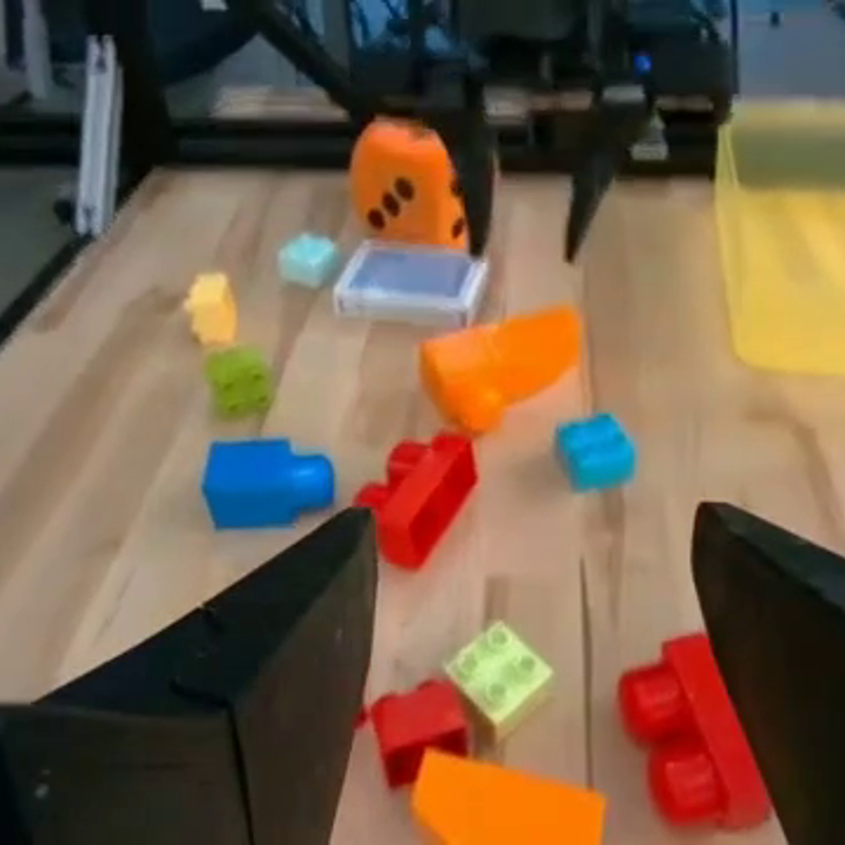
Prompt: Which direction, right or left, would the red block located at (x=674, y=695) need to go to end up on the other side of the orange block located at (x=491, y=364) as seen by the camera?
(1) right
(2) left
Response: 2

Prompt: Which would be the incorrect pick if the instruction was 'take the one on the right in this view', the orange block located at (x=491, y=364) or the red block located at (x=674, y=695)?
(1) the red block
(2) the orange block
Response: 2

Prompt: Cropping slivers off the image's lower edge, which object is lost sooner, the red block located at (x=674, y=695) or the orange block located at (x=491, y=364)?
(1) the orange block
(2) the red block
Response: 2

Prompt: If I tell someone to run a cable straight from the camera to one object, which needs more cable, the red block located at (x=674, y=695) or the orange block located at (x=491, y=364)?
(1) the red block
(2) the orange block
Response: 2

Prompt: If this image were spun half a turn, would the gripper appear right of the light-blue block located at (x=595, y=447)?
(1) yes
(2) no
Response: 1

